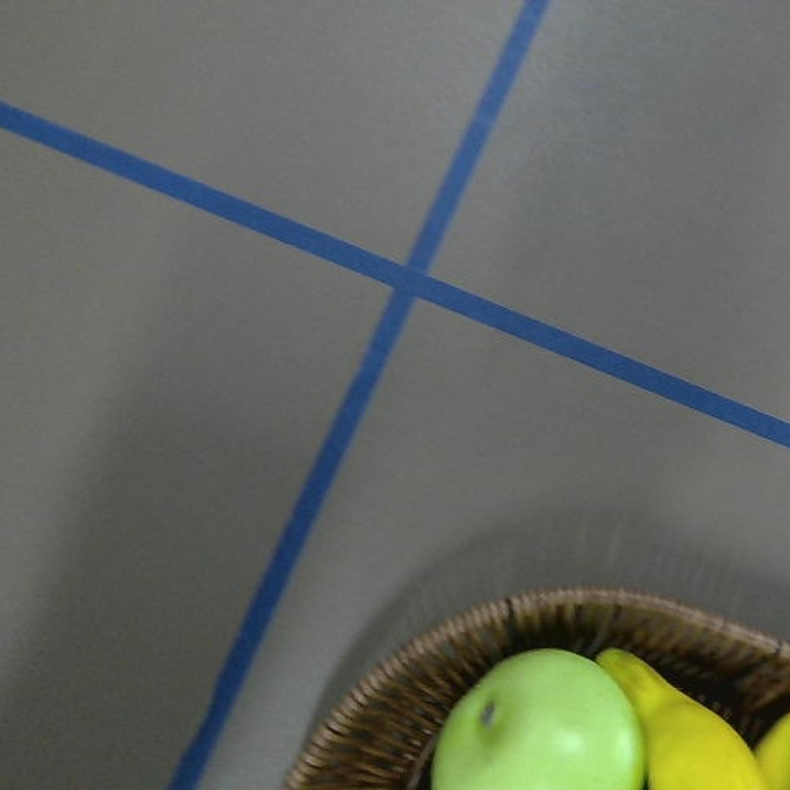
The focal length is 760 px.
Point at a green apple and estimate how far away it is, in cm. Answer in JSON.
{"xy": [547, 723], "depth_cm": 23.9}
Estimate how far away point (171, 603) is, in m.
0.30
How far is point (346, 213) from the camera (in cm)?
31.5
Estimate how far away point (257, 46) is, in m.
0.32
